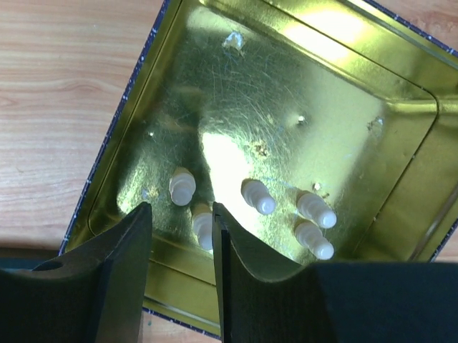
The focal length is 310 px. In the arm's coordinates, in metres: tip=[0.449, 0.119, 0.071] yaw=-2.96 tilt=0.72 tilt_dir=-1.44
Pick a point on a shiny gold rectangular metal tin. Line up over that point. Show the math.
Shiny gold rectangular metal tin: pixel (332, 108)
Going straight down, the gripper lands at: (181, 195)
Gap right in the picture ≈ 0.090 m
Gap up in the picture ≈ 0.051 m
Picture right, in the arm's axes = (cos(yaw), sin(yaw)) = (cos(-2.96), sin(-2.96)) = (-0.984, -0.181)
Picture up, in the arm's axes = (-sin(yaw), cos(yaw)) = (0.181, -0.984)
Move = gap right × picture right + gap up × picture up = 0.090 × (-0.984, -0.181) + 0.051 × (0.181, -0.984) = (-0.079, -0.066) m
New position = tip + move = (0.449, 0.119) + (-0.079, -0.066) = (0.370, 0.053) m
Distance to move = √((-0.079)² + (-0.066)²) = 0.103 m
Lined up to begin with (within 0.02 m)? 0.103 ≥ 0.02, so no
